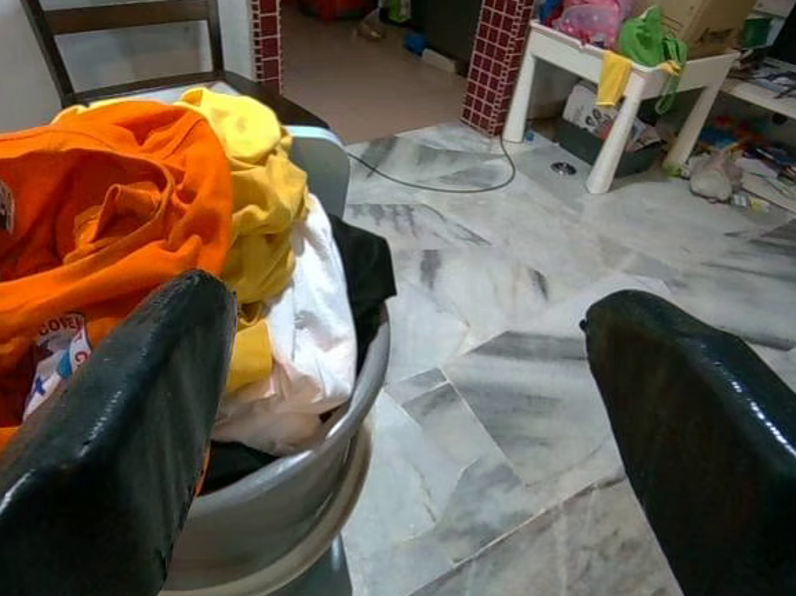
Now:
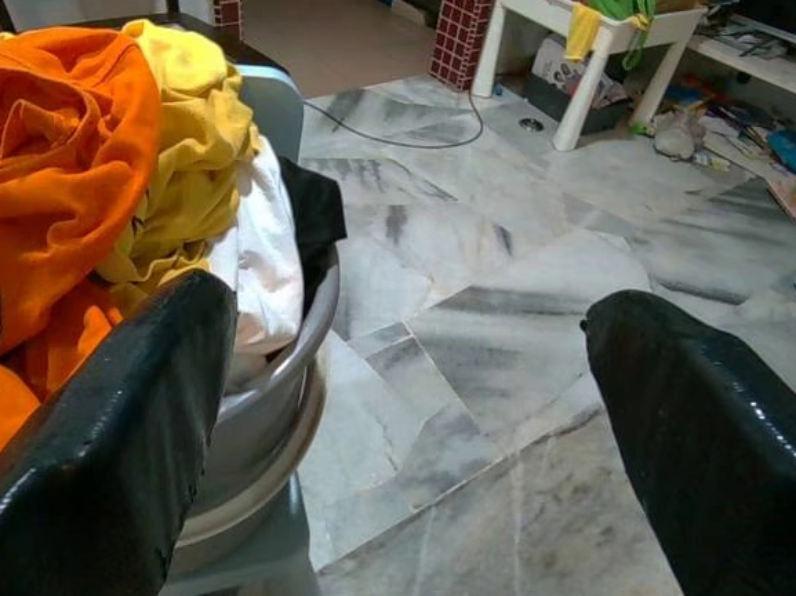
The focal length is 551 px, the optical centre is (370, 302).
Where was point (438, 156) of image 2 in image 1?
[470, 200]
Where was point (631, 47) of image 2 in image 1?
[663, 92]
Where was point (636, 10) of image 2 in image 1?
[668, 56]
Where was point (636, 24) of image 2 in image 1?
[668, 70]
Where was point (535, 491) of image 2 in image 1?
[580, 547]
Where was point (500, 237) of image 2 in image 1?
[535, 282]
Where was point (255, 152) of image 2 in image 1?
[307, 211]
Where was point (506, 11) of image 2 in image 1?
[537, 60]
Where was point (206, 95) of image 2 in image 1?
[264, 162]
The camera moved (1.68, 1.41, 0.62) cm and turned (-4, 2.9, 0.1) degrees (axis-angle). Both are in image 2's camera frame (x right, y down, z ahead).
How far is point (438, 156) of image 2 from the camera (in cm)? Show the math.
Match in image 1: (470, 200)
Lens distortion: small
Without the rotation = (470, 200) rotated by (4, -2.9, -0.1) degrees = (443, 160)
Parallax in x = 443 - 438 = 5 px, too small to triangulate
Depth by eye ≈ 162.6 cm
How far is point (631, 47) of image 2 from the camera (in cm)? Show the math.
Match in image 1: (663, 92)
Lens distortion: small
Without the rotation = (663, 92) rotated by (4, -2.9, -0.1) degrees = (636, 52)
Parallax in x = 636 - 631 = 5 px, too small to triangulate
Depth by eye ≈ 157.5 cm
